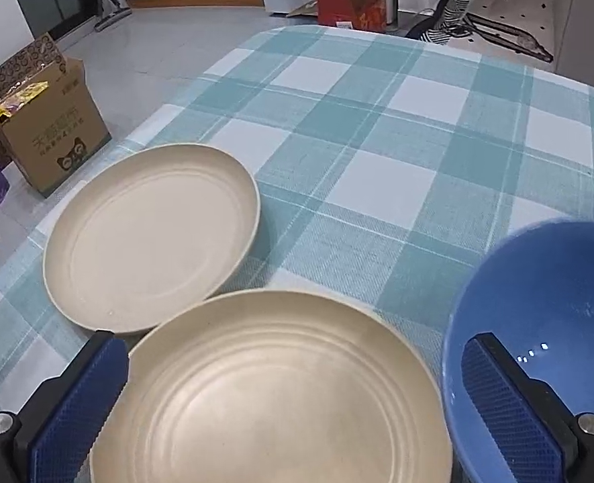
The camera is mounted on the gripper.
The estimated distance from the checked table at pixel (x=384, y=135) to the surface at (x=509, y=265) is 22.8 centimetres.
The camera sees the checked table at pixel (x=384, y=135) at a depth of 38.8 centimetres.
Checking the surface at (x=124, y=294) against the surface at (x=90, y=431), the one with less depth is the surface at (x=90, y=431).
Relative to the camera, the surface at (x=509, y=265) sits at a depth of 19.4 centimetres.
